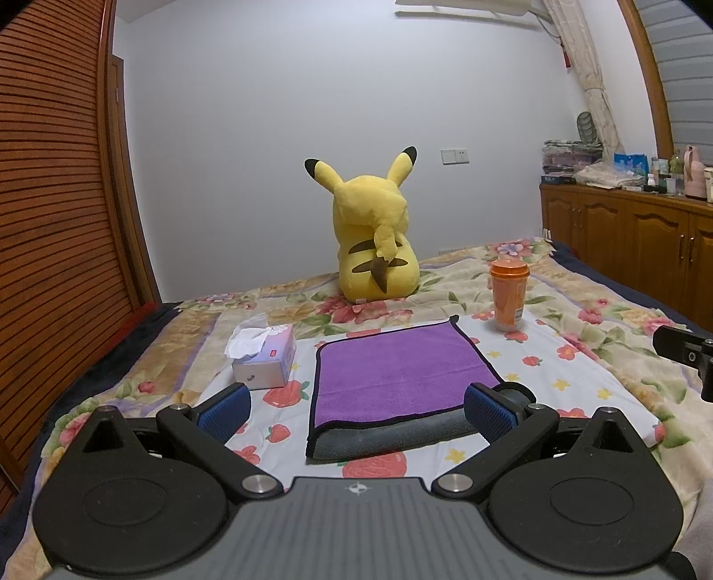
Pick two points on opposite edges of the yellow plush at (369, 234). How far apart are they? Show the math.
Real size ≈ 35.5 cm
Edges: (362, 175), (377, 299)
Size in the image = √((377 − 362)² + (299 − 175)²) = 125 px
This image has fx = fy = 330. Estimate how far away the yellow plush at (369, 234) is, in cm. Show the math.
Depth = focal length × real size ÷ size in the image = 330 × 35.5 ÷ 125 = 93.7 cm
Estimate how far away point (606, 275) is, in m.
1.389
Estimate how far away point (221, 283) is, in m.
1.907
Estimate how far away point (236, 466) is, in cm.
6.6
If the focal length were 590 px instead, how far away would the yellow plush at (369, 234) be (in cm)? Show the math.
Depth = focal length × real size ÷ size in the image = 590 × 35.5 ÷ 125 = 167.6 cm
